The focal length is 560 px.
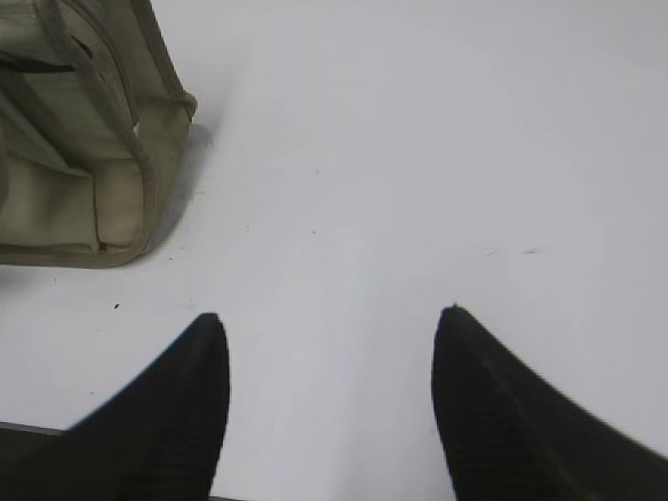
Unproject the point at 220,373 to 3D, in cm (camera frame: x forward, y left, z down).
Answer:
(11.3, 2.3, 2.4)

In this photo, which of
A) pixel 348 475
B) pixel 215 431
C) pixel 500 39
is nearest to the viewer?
pixel 215 431

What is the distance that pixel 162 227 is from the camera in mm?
412

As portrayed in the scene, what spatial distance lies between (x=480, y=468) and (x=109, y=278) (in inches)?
13.66

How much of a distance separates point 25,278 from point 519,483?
394mm

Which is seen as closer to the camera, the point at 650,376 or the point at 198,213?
the point at 650,376

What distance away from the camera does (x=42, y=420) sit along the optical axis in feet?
1.104

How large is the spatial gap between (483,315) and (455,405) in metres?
0.278

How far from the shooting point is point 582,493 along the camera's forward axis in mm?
61

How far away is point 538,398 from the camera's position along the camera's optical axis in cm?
8.4

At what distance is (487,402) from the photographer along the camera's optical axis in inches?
3.45

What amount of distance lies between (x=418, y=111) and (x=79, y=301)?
11.78 inches

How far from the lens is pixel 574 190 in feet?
1.394

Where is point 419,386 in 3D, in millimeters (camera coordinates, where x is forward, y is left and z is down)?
(346, -52, 83)

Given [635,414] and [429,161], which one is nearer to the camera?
[635,414]

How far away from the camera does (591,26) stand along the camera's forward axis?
52.7 centimetres

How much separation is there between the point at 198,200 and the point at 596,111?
0.334m

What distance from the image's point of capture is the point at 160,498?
0.259ft

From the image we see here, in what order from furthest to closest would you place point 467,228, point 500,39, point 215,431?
1. point 500,39
2. point 467,228
3. point 215,431

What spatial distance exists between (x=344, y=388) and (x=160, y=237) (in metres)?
0.173

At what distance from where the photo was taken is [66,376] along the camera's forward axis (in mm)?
351

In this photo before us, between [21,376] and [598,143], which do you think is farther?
[598,143]

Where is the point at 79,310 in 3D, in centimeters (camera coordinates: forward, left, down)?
(37.6, 16.9, 4.0)
